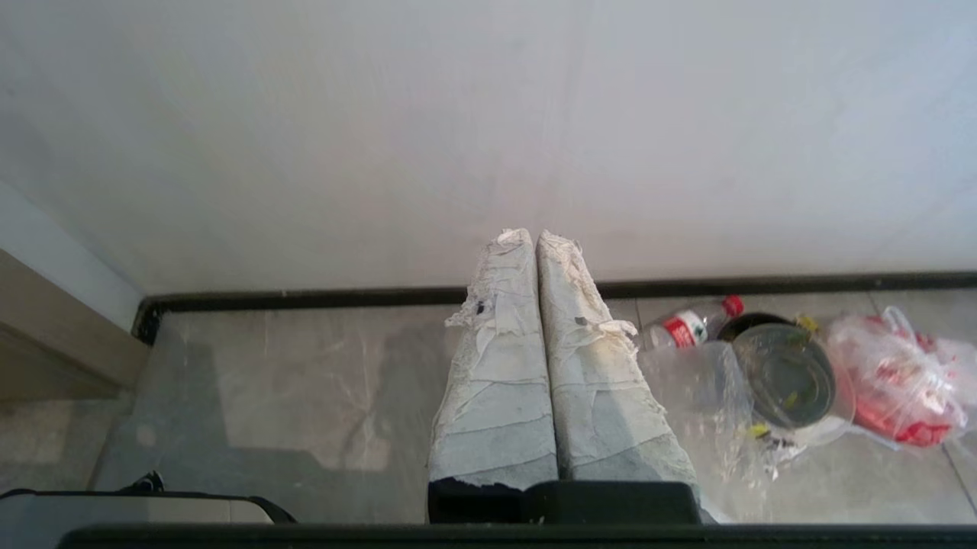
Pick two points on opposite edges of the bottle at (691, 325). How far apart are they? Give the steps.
Physical span ≈ 16.0 cm
Opposite edges: (650, 343), (742, 305)
Span in pixels = √((742 − 650)² + (343 − 305)²) = 100 px
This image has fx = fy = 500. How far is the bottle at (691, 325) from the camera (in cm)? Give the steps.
Distance = focal length × physical span / span in pixels = 500 × 16.0 / 100 = 80.0 cm
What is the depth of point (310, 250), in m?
0.706
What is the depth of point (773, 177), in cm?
60.8
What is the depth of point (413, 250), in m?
0.714
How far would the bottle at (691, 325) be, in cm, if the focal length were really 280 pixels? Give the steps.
Distance = focal length × physical span / span in pixels = 280 × 16.0 / 100 = 44.8 cm
